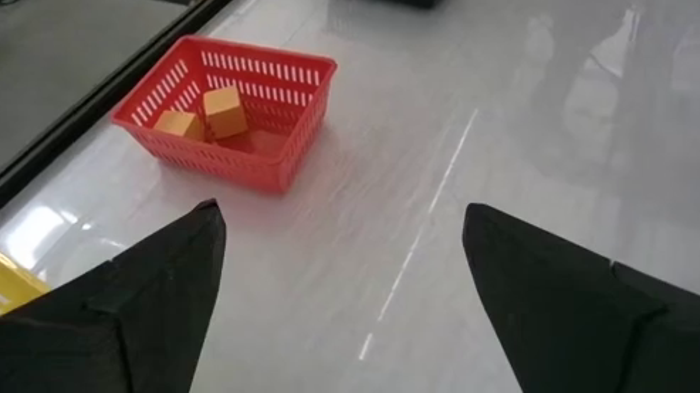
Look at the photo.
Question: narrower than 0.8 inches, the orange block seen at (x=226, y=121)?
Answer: no

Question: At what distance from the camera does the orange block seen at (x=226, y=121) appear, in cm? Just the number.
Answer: 38.9

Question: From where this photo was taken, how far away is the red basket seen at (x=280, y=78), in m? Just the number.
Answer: 0.389

